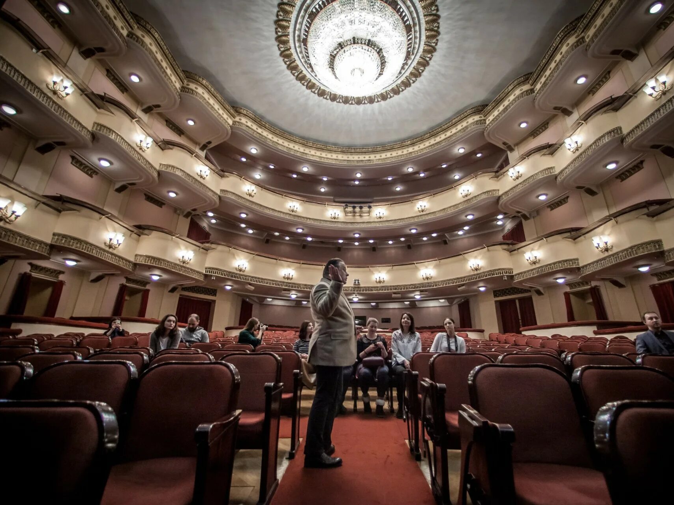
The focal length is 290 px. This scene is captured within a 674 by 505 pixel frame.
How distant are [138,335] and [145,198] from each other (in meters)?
5.29

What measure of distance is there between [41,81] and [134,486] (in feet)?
28.9

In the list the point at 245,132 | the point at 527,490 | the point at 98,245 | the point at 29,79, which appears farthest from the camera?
the point at 245,132

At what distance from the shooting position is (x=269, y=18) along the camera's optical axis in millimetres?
9427

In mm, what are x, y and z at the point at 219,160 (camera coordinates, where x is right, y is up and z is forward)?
(-5593, 4460, 14150)

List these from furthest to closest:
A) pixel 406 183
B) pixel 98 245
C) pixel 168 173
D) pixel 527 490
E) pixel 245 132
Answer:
pixel 406 183 > pixel 245 132 > pixel 168 173 > pixel 98 245 > pixel 527 490

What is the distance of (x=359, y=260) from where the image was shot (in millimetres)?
15535

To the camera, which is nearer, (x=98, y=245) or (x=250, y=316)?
(x=98, y=245)

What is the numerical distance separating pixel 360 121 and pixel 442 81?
4.03 meters

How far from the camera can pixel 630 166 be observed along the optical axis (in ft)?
24.6

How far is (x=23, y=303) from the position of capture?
280 inches

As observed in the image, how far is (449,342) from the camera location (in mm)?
3676

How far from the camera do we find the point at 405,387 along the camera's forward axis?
303 centimetres

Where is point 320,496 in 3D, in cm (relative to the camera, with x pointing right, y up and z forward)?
(-9, -147, 173)

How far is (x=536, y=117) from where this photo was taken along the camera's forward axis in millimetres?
10638

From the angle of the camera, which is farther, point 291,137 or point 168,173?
point 291,137

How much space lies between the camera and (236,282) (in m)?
11.8

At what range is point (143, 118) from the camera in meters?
10.6

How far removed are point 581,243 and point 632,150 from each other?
2.63 meters

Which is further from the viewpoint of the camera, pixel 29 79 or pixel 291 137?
pixel 291 137

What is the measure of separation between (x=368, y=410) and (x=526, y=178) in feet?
32.7

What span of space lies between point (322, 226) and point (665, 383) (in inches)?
497

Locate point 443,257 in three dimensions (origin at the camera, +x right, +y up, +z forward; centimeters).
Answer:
(495, -20, 1290)
